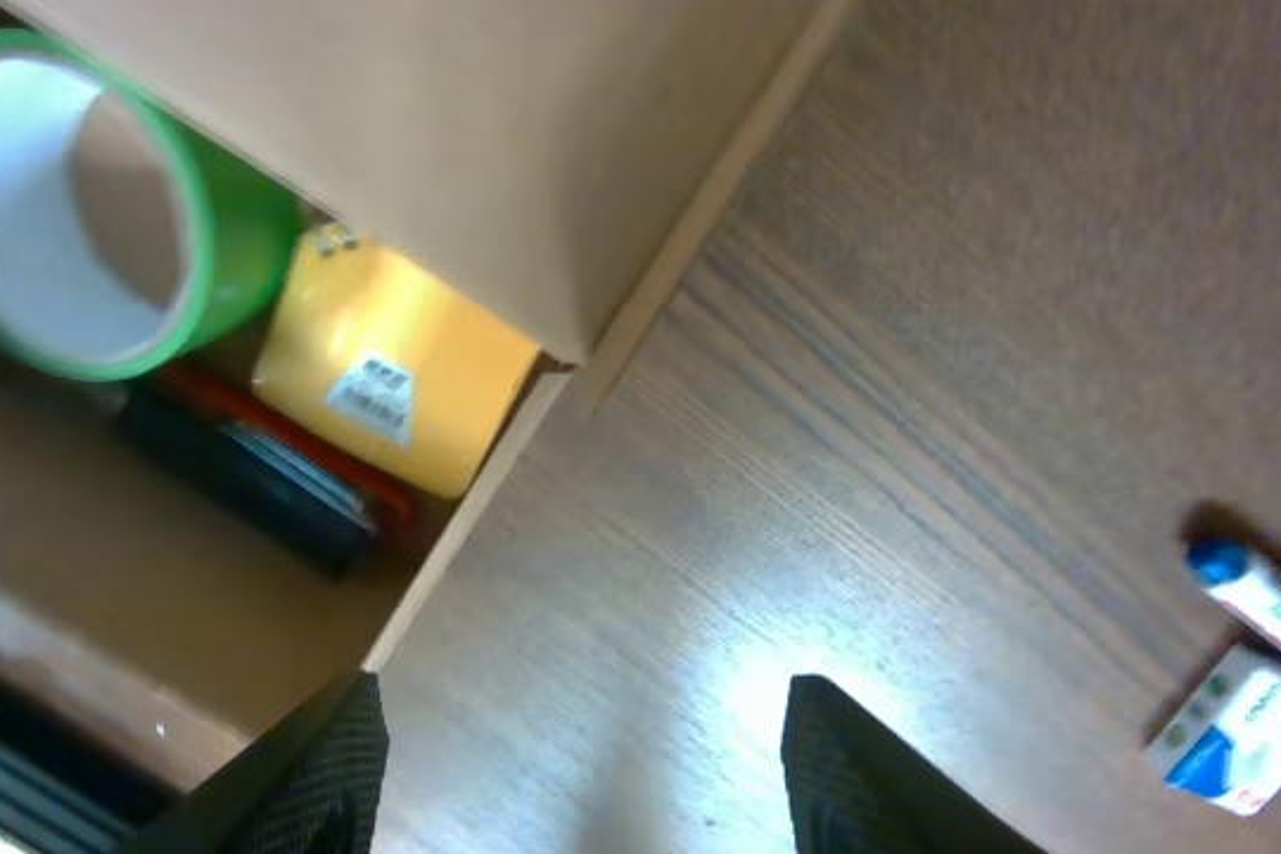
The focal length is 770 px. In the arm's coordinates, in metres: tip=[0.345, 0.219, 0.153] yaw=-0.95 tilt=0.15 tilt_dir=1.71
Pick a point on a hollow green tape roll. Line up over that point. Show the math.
Hollow green tape roll: pixel (105, 236)
Spot straight below the gripper: (659, 358)
Error right in the picture ≈ -0.189 m
Error up in the picture ≈ 0.035 m
Picture right, in the arm's axes = (cos(yaw), sin(yaw)) = (cos(-0.95), sin(-0.95)) = (0.582, -0.813)
Picture up, in the arm's axes = (-sin(yaw), cos(yaw)) = (0.813, 0.582)
Move = error right × picture right + error up × picture up = -0.189 × (0.582, -0.813) + 0.035 × (0.813, 0.582) = (-0.082, 0.174) m
Target = tip + move = (0.345, 0.219) + (-0.082, 0.174) = (0.263, 0.393) m
Distance to move = √((-0.082)² + 0.174²) = 0.192 m
Lined up before moving (within 0.02 m)? 0.192 ≥ 0.02, so no
